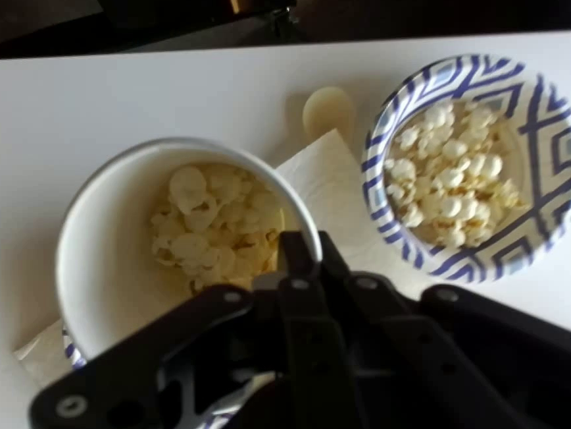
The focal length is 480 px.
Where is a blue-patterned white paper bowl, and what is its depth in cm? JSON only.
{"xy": [485, 79], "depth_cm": 32.6}
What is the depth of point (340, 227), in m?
0.356
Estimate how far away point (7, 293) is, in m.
0.358
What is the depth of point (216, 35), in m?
1.047
